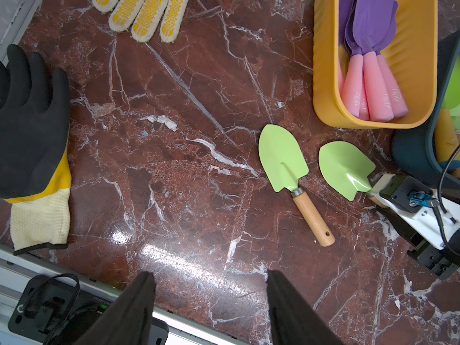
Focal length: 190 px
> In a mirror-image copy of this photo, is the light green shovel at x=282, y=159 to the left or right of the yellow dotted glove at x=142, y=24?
left
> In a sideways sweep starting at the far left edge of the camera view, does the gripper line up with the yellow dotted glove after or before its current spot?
before
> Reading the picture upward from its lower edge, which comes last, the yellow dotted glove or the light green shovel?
the yellow dotted glove
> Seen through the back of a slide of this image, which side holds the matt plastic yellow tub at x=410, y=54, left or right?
left
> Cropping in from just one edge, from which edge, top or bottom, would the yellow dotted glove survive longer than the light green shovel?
bottom
